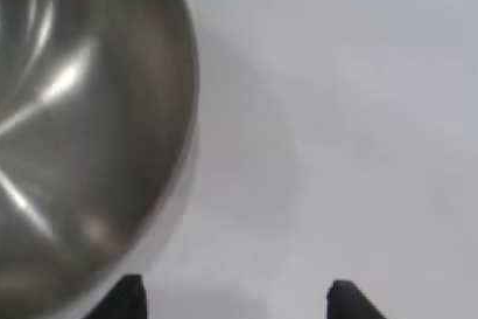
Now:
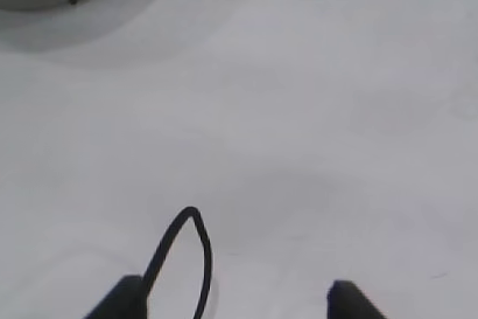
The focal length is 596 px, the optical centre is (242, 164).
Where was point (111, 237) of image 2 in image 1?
out of view
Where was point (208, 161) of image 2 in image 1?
out of view
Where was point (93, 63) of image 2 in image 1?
out of view
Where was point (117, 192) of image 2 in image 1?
out of view
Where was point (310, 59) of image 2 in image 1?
out of view
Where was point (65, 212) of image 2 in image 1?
out of view
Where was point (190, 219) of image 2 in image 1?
out of view
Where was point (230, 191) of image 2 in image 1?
out of view
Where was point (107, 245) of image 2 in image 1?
out of view
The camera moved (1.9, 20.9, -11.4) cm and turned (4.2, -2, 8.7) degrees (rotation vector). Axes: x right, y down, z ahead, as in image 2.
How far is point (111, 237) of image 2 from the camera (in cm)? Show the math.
Same point in image 1: out of view, so can't triangulate
Estimated depth ≈ 29.8 cm
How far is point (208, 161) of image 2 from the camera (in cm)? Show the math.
Same point in image 1: out of view, so can't triangulate
Estimated depth ≈ 31.7 cm
